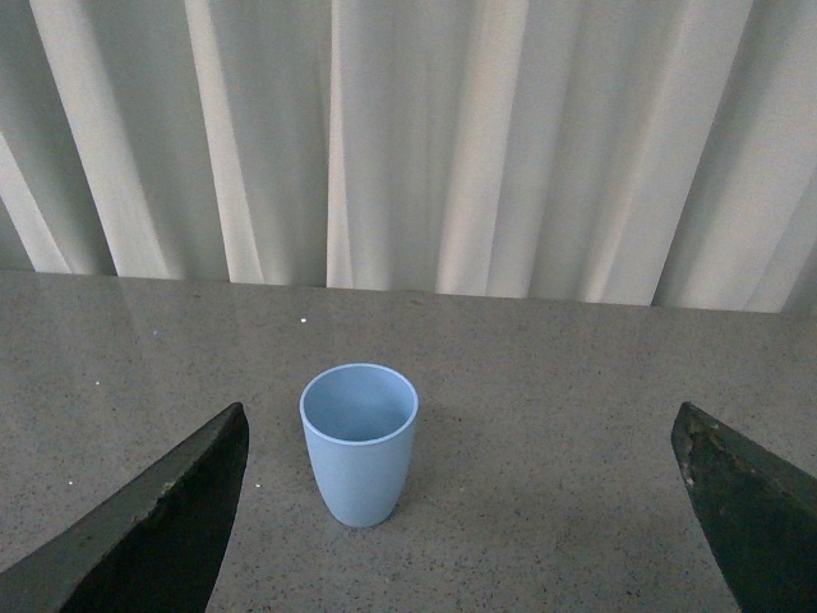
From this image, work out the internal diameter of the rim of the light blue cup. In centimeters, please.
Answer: 7.7
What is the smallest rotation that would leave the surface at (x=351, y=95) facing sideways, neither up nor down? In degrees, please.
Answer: 8
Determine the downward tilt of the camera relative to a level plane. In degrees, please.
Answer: 31
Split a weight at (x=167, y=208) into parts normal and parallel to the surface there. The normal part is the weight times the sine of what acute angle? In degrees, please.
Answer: 6
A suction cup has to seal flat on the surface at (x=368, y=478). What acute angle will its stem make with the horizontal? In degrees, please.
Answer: 8
